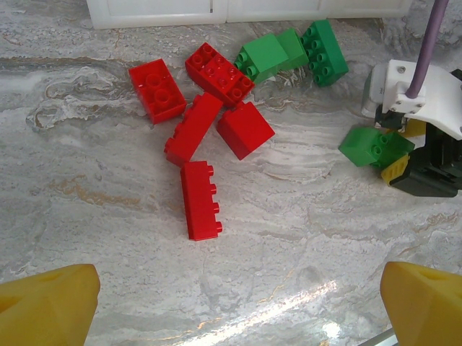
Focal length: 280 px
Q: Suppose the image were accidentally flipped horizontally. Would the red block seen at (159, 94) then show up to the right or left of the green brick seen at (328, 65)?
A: right
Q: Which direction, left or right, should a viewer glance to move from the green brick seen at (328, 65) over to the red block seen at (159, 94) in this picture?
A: left
